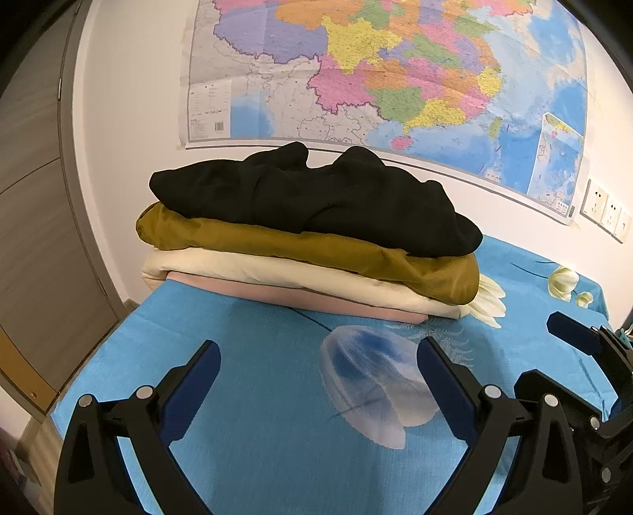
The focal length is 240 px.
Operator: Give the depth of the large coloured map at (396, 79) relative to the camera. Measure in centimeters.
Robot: It's 31.6 centimeters away.
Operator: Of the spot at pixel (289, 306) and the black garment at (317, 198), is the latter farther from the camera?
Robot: no
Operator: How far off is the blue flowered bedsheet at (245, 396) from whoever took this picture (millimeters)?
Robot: It's 192 millimeters away.
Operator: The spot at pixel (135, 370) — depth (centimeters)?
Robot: About 18.7 centimeters.
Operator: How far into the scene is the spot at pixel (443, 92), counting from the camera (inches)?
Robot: I'd estimate 11.9 inches.
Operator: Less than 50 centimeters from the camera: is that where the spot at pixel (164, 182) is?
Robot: yes
